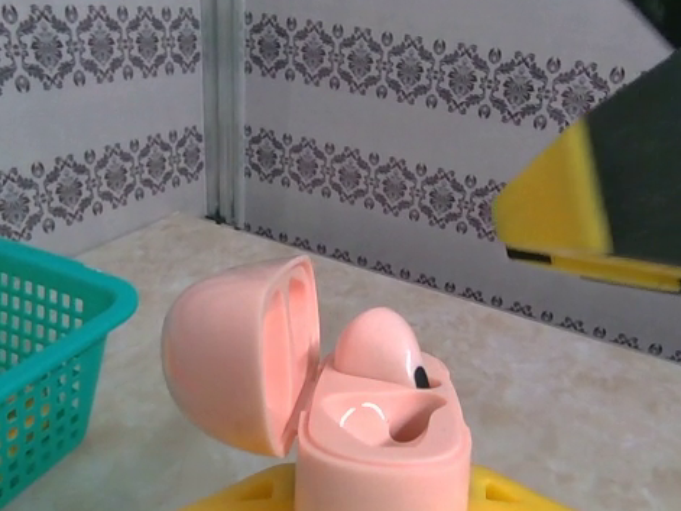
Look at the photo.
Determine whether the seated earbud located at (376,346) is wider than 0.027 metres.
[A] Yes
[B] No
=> [B]
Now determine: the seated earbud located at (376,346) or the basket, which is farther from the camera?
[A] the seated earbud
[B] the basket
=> [B]
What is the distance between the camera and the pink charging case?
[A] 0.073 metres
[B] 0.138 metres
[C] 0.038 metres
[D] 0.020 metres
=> [A]
